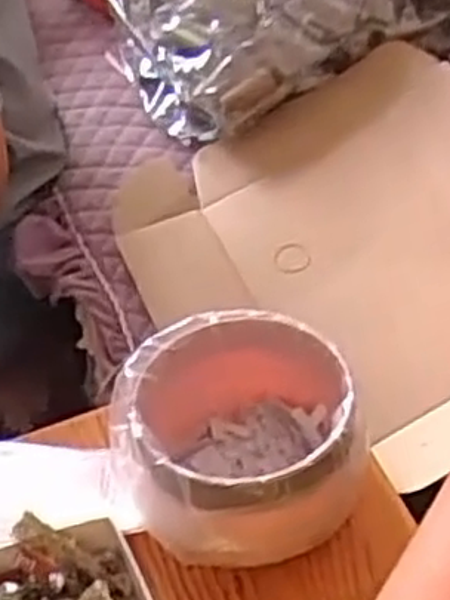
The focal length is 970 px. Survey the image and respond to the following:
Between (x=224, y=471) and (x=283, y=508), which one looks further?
(x=224, y=471)

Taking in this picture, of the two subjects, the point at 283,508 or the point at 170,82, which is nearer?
the point at 283,508

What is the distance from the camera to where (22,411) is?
1139 mm

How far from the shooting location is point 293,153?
92.4 cm

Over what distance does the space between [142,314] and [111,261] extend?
8.1 centimetres

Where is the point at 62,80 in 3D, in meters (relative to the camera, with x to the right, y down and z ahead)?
(-0.183, -0.249, 1.149)

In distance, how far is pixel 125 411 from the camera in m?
0.510

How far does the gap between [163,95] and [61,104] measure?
0.555 ft

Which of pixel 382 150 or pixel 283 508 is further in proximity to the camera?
pixel 382 150

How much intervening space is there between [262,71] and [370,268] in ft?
0.777

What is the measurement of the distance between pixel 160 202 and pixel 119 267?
0.084 m

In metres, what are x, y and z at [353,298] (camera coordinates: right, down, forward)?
(0.103, -0.001, 0.770)

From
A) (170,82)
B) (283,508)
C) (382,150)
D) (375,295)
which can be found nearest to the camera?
(283,508)

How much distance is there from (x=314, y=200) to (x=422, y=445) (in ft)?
0.899

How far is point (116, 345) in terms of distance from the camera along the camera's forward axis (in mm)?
810

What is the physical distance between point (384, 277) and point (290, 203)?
11.7cm

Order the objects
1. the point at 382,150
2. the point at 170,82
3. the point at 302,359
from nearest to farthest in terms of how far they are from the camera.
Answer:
the point at 302,359 → the point at 382,150 → the point at 170,82

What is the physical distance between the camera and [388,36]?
3.133 ft

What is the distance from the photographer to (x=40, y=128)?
100.2 cm

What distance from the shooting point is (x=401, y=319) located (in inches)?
29.05

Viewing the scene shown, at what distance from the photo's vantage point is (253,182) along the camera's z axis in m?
0.893

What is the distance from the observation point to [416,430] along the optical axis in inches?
25.75

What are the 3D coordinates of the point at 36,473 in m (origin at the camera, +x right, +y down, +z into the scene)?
(-0.109, 0.101, 0.571)
